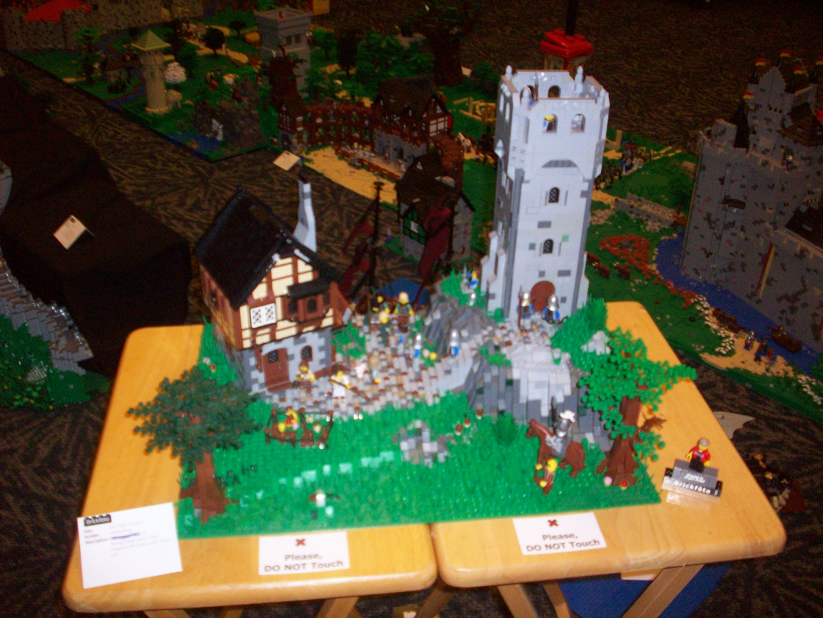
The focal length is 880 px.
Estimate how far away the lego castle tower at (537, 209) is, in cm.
108.3
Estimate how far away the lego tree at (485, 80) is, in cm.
417.0
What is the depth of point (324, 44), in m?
4.524
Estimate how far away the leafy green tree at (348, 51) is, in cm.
431.7
